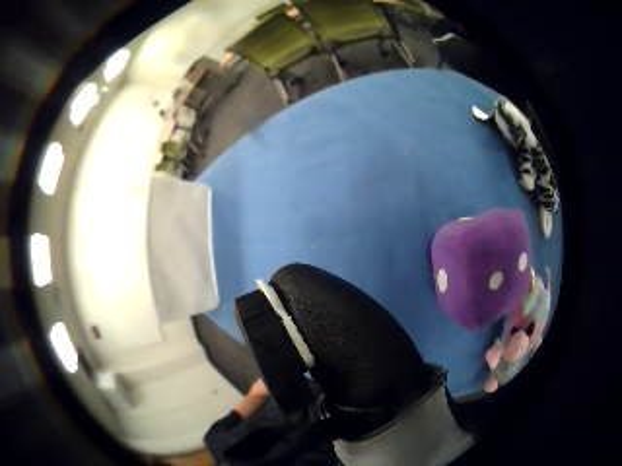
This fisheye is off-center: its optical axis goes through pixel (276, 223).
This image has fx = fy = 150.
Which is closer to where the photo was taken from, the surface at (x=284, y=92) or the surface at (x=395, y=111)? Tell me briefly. Looks like the surface at (x=395, y=111).
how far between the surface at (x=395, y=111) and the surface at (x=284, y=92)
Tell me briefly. They're about 121.4 cm apart.
